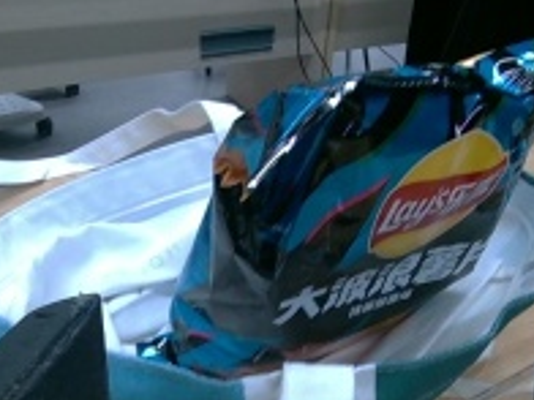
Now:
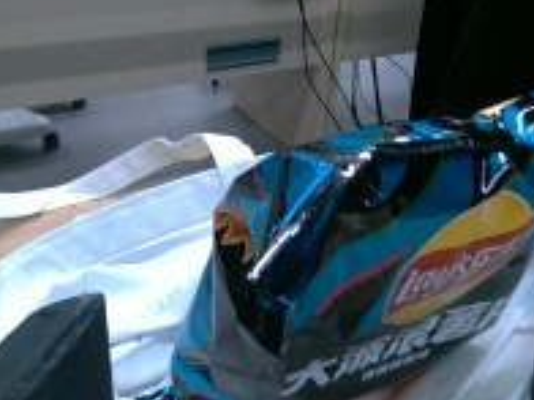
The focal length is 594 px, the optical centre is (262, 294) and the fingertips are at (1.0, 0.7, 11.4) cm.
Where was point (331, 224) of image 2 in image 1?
[320, 151]
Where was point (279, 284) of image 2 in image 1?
[273, 214]
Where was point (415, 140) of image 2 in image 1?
[398, 76]
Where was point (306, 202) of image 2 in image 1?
[297, 125]
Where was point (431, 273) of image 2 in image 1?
[412, 204]
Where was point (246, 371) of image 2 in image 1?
[242, 303]
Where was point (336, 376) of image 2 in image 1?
[325, 309]
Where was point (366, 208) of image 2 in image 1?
[352, 136]
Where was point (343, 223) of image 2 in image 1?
[331, 150]
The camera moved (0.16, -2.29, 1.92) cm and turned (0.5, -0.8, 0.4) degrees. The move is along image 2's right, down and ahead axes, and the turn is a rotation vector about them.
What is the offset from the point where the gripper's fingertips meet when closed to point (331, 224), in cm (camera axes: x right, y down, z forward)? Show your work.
Match in image 1: (320, 151)
Lens distortion: small
With the camera's turn undone = (320, 151) rotated by (-0.5, 0.8, -0.4) degrees = (327, 156)
Disparity in y = 156 − 224 = -68 px
Pixels from centre = 156 − 294 = -138 px
Depth = (focal length × move down − pixels from centre × move ahead) ÷ disparity = (594 × (-2.29) − (-138) × 1.92) ÷ (-68) = (-1360.26 − (-264.96)) ÷ (-68) = -1095.3 ÷ (-68) = 16.1 cm
Right of the camera = (x − centre x) × depth ÷ focal length = (331 − 262) × 16.1 ÷ 594 = 1.9 cm
Down from the camera = (y − centre y) × depth ÷ focal length = (224 − 294) × 16.1 ÷ 594 = -1.9 cm
Offset = (right, down, depth) − fingertips = (1.9, -1.9, 16.1) − (1.0, 0.7, 11.4) = (0.9, -2.6, 4.7) cm
Between the fingers? no
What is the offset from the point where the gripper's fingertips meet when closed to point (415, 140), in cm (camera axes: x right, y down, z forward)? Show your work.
Match in image 1: (398, 76)
Lens distortion: small
With the camera's turn undone = (398, 76) rotated by (-0.5, 0.8, -0.4) degrees = (405, 80)
Disparity in y = 80 − 140 = -60 px
Pixels from centre = 80 − 294 = -214 px
Depth = (focal length × move down − pixels from centre × move ahead) ÷ disparity = (594 × (-2.29) − (-214) × 1.92) ÷ (-60) = (-1360.26 − (-410.88)) ÷ (-60) = -949.38 ÷ (-60) = 15.8 cm
Right of the camera = (x − centre x) × depth ÷ focal length = (415 − 262) × 15.8 ÷ 594 = 4.1 cm
Down from the camera = (y − centre y) × depth ÷ focal length = (140 − 294) × 15.8 ÷ 594 = -4.1 cm
Offset = (right, down, depth) − fingertips = (4.1, -4.1, 15.8) − (1.0, 0.7, 11.4) = (3.1, -4.8, 4.4) cm
Between the fingers? no
